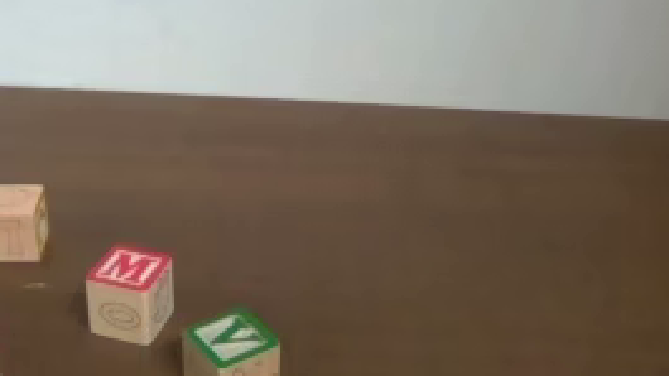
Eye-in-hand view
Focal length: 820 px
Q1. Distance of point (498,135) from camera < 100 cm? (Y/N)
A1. Y

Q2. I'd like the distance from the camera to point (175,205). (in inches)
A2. 19 in

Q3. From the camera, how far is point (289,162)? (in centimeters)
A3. 54 cm

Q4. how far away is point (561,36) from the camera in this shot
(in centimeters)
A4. 61 cm

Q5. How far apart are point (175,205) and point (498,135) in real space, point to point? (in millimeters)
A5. 247 mm

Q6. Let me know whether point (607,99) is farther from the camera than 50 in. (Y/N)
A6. N

